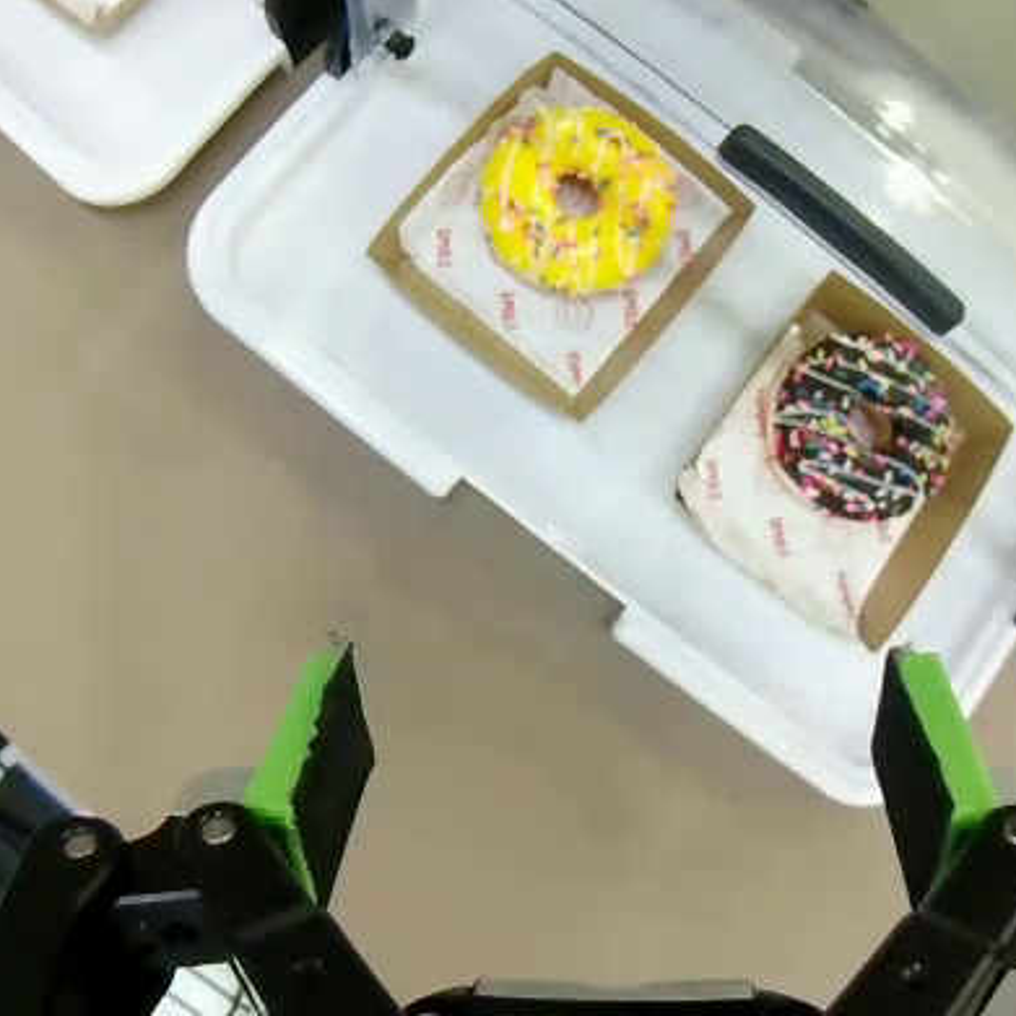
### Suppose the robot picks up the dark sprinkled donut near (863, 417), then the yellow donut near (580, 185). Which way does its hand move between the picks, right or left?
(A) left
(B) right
A

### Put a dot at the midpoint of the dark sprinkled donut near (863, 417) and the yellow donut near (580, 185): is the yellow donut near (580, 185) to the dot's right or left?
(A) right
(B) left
B

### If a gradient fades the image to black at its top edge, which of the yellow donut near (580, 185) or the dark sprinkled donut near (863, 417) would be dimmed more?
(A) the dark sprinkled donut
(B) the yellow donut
B

